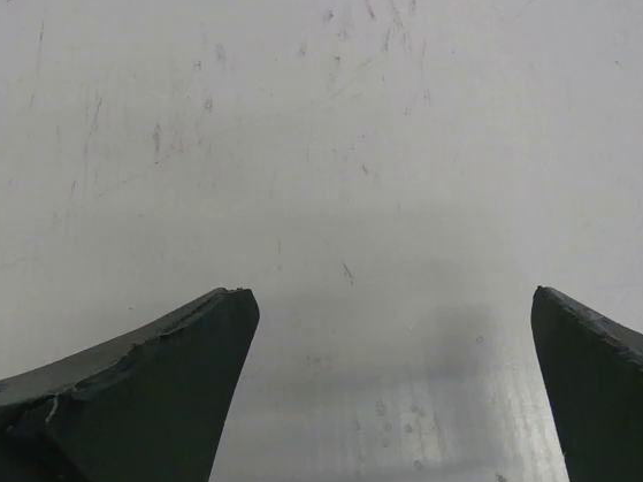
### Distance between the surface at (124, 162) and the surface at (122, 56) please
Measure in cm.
roughly 5.6 cm

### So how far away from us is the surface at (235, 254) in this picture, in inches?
roughly 8.5 in

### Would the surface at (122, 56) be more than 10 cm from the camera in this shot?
yep

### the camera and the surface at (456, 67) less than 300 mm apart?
yep

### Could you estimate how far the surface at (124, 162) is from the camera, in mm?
roughly 233 mm

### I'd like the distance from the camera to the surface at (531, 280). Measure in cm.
roughly 20.6 cm

